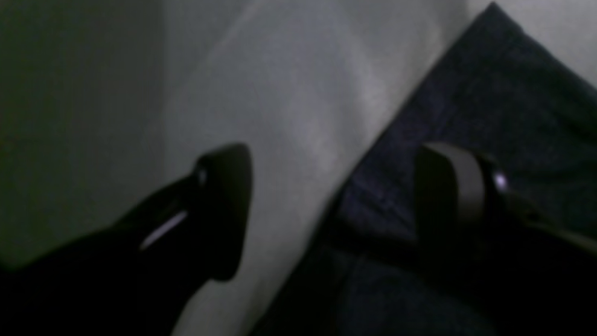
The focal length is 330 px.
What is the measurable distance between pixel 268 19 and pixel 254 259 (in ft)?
0.442

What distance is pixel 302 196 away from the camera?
6.71 inches

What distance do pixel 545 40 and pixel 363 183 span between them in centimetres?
16.0

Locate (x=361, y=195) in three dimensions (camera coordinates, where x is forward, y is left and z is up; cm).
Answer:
(16.8, -3.3, -1.4)

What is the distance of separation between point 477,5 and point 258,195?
7.27 inches

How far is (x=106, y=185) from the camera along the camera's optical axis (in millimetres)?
170

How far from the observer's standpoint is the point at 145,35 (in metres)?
0.190

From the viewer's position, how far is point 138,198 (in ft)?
0.552

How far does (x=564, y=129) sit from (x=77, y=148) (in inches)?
10.47

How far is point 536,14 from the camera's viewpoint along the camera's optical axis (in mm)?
206

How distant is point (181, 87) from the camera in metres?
0.184

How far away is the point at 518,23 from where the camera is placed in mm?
201

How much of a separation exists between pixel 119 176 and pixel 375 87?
0.465 feet

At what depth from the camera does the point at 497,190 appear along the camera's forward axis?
2.92 inches

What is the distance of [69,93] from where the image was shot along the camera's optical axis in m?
0.180

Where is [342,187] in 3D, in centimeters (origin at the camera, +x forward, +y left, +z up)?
(17.2, -2.4, -1.1)

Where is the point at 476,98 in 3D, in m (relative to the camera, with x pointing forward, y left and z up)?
(0.183, -0.104, 0.041)

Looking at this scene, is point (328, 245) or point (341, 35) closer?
point (328, 245)

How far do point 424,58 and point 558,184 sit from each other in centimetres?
10.8
